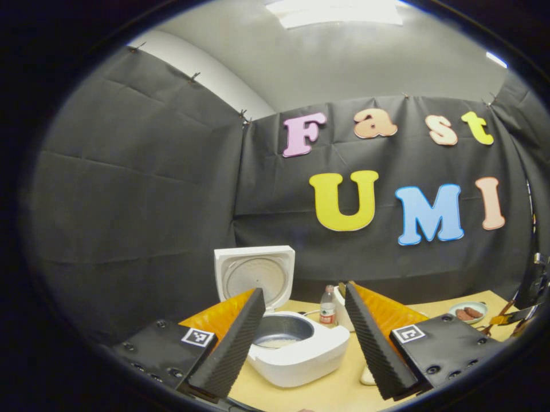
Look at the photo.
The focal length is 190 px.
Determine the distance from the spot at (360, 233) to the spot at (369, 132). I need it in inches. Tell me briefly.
Straight line: 25.6 inches.
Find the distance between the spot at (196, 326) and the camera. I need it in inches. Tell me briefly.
It's roughly 3.1 inches from the lens.
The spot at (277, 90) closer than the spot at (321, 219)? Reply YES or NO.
NO
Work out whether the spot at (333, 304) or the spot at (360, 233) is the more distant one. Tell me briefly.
Farther: the spot at (360, 233)
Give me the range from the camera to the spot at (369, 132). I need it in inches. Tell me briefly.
I'd say 34.0 inches.
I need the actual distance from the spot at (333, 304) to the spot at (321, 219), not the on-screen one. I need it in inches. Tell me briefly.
Approximately 19.0 inches.
